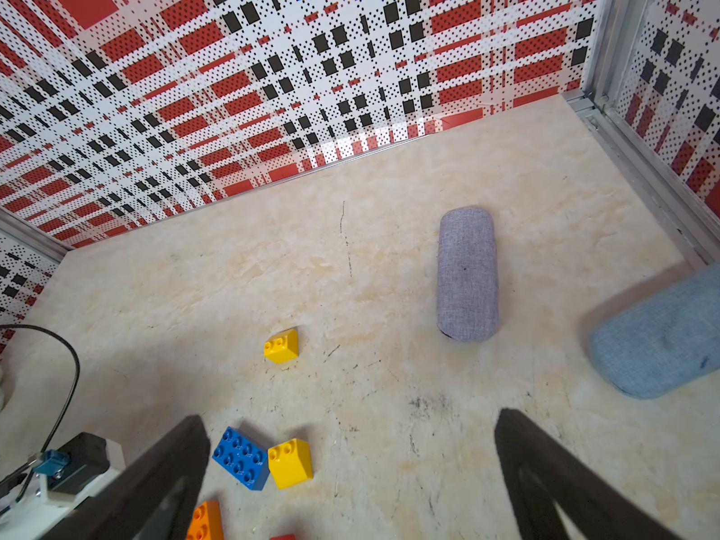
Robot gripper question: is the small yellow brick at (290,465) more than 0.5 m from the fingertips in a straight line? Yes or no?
no
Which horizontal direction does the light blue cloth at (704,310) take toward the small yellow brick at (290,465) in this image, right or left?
left
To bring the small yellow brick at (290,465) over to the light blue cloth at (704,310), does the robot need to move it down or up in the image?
up
